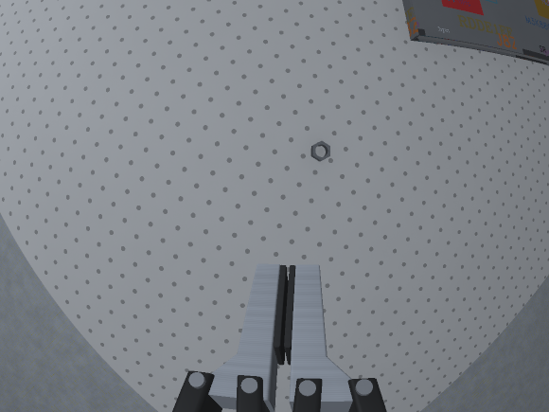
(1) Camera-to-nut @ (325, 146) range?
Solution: about 0.17 m
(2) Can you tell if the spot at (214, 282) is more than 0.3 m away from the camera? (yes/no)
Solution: no
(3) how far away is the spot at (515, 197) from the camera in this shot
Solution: about 0.19 m
